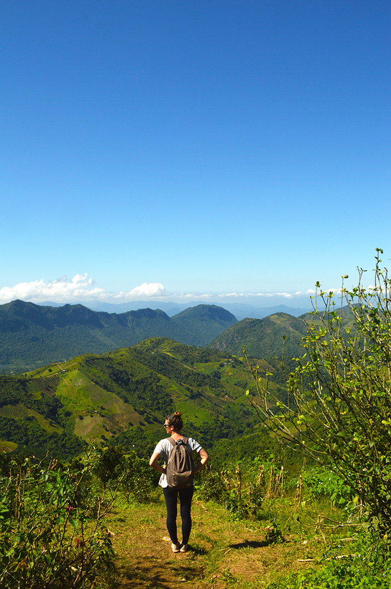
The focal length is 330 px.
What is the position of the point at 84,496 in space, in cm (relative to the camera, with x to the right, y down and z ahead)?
(-262, 476, 784)

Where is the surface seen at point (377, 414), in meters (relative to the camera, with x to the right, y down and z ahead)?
(2.16, 1.41, 3.94)

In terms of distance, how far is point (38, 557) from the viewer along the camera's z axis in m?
2.84

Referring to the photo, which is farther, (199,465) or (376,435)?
(199,465)

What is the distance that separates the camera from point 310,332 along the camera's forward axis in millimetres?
4180

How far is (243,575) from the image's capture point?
14.9 feet

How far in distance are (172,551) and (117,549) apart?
0.94m

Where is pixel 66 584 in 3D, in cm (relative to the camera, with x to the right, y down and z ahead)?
(-122, 274, 315)

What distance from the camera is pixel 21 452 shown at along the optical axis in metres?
8.09

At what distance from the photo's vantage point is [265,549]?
5387 mm

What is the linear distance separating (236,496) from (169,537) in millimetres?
2171

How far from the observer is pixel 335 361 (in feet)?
13.1

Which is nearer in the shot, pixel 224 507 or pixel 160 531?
pixel 160 531

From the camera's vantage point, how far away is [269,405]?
4.36m

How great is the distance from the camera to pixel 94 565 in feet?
11.3

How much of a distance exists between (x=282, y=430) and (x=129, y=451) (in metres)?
10.3

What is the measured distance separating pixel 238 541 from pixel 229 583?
1528mm

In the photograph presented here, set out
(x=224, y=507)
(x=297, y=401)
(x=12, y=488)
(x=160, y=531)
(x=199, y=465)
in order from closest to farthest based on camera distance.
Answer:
1. (x=12, y=488)
2. (x=297, y=401)
3. (x=199, y=465)
4. (x=160, y=531)
5. (x=224, y=507)

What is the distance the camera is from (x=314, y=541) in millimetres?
5375

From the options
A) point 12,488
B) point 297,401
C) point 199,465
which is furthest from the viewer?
point 199,465

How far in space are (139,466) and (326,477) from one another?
579 cm

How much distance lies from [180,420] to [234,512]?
132 inches

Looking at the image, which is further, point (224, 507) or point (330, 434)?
point (224, 507)
